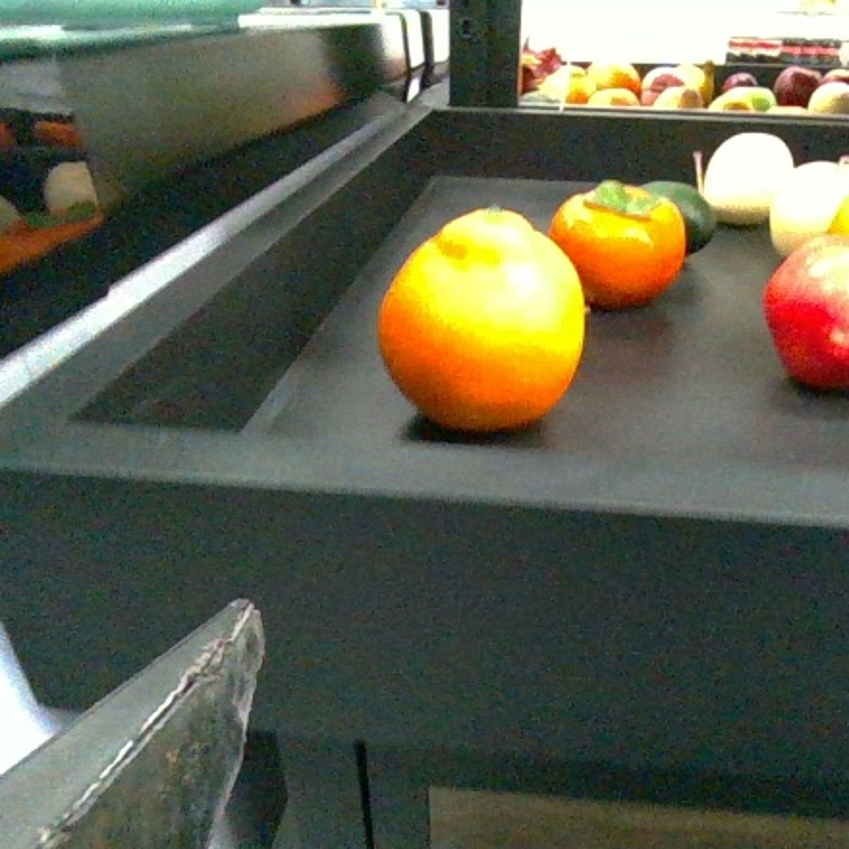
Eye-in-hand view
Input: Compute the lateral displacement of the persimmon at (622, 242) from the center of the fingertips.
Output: 6 cm right, approximately.
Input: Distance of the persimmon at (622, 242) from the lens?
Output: The camera is 45 cm from the persimmon at (622, 242).
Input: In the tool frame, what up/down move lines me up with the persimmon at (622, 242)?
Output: The TCP, moving up or down in gripper coordinates to center on the persimmon at (622, 242), needs to go 4 cm down.
